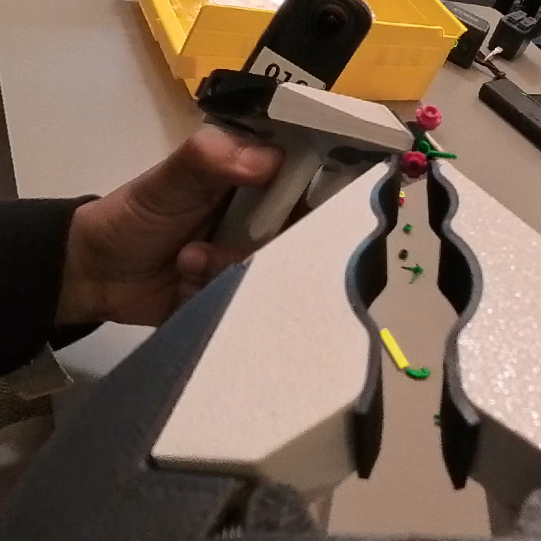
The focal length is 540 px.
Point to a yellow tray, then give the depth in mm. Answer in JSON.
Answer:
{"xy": [400, 49], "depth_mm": 516}

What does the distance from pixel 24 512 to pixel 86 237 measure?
20.0 cm

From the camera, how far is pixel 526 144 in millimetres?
590

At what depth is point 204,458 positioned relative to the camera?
7.2cm

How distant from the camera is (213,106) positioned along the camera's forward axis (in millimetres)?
221

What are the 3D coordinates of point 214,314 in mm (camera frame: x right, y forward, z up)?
(-7, 91, -6)

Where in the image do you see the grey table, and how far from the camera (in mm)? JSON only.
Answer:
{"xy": [68, 70], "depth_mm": 505}

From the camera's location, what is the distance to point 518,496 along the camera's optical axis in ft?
0.225

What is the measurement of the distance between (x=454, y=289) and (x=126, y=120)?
0.426 meters

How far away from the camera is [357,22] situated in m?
0.274

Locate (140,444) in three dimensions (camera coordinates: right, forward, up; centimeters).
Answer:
(-1.4, 7.5, -2.0)

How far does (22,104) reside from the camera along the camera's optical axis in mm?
468

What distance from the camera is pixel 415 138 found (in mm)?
155

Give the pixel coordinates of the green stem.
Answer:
(432, 153)

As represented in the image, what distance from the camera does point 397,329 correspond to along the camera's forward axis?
390 mm
